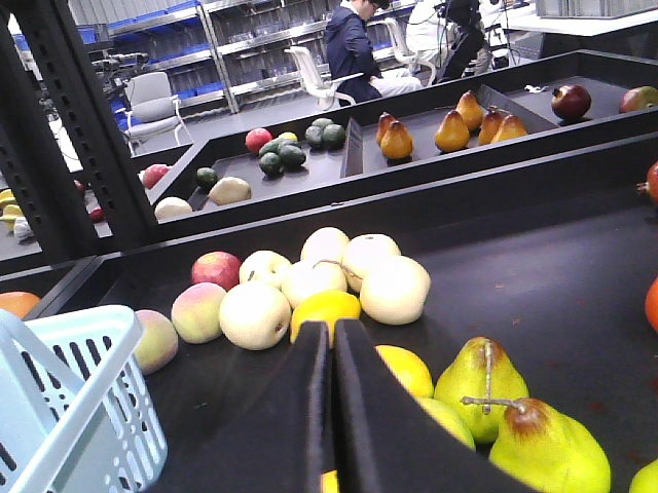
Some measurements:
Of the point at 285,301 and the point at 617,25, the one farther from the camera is the point at 617,25.
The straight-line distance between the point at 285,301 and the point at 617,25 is 6 ft.
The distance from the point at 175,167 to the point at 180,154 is 1 ft.
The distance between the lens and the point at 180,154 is 5 ft.
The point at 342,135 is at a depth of 5 ft.
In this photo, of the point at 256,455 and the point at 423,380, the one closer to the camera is the point at 256,455.
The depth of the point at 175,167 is 4 ft.
